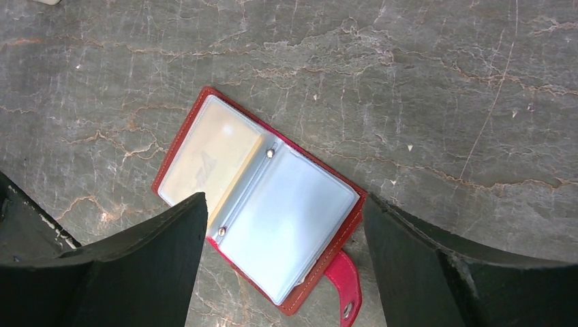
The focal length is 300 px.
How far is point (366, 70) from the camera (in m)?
0.196
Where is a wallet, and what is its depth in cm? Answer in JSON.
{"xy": [283, 204], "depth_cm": 20.5}
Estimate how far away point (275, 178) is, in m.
0.209
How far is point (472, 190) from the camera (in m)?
0.170
